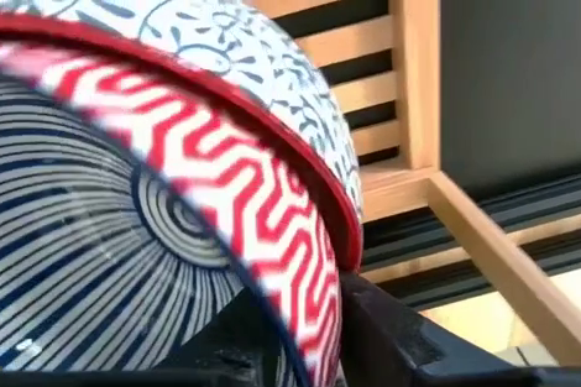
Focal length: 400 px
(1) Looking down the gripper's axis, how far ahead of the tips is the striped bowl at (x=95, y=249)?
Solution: The striped bowl at (x=95, y=249): 3.0 cm.
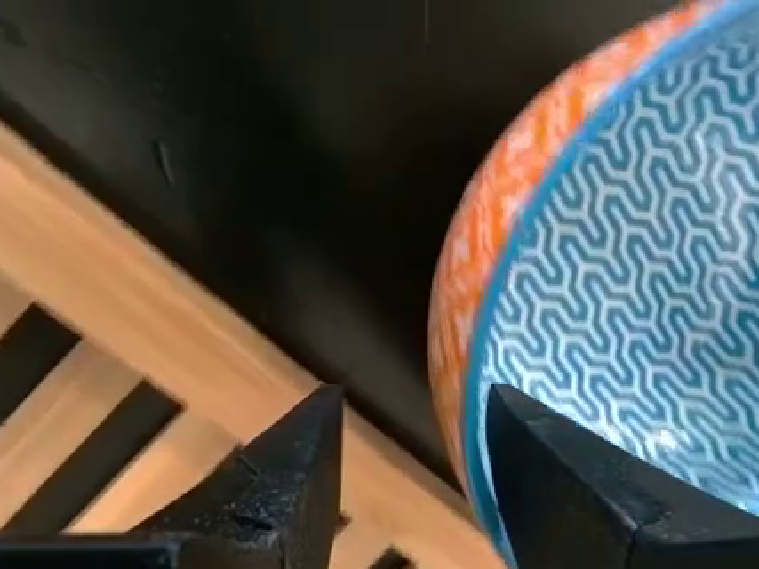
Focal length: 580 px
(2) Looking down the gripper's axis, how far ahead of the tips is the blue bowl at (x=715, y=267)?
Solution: The blue bowl at (x=715, y=267): 3.3 cm.
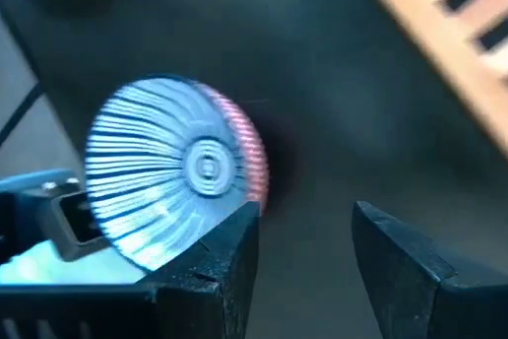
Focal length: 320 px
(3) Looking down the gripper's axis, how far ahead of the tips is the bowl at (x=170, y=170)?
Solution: The bowl at (x=170, y=170): 10.8 cm.
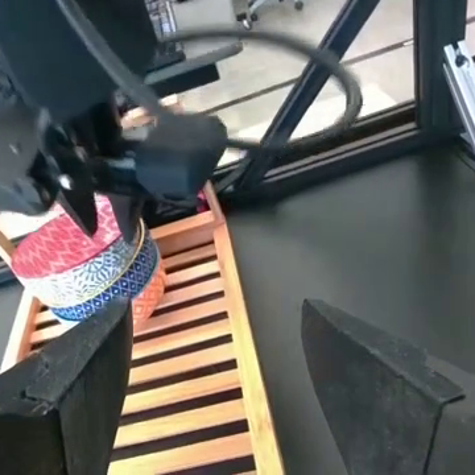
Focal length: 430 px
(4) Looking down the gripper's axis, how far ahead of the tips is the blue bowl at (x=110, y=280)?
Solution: The blue bowl at (x=110, y=280): 22.5 cm.
